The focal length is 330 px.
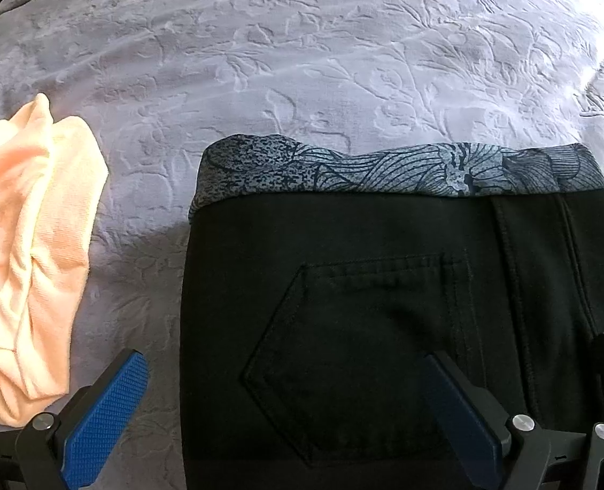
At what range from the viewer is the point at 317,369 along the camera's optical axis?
13.5 cm

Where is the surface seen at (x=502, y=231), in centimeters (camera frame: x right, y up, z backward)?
(11.4, 0.8, -16.2)

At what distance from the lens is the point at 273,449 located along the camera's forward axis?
12.3 centimetres

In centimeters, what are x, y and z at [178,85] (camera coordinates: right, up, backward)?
(-10.9, 14.7, -26.0)

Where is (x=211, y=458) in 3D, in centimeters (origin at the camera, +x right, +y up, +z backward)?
(-3.9, -9.5, -12.0)

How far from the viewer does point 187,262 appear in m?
0.146

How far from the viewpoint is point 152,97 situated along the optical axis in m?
0.258

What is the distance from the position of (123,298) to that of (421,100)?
283 millimetres

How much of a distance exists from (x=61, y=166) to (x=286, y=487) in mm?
281

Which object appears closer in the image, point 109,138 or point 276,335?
point 276,335

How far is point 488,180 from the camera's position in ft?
0.551

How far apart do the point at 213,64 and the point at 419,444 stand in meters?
0.326

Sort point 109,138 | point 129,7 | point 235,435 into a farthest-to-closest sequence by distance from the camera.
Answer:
point 129,7 > point 109,138 > point 235,435

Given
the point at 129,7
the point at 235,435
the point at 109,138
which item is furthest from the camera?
the point at 129,7

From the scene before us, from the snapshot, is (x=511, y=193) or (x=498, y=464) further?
(x=511, y=193)

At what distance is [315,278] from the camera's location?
14.5cm

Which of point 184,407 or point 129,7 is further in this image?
point 129,7

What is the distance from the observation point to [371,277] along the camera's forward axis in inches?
5.97

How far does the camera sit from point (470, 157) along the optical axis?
167 millimetres

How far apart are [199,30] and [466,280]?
32.9cm

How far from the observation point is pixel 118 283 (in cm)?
20.5

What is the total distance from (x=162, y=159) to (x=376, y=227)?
0.567 ft

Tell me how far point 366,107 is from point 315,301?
17.9 cm
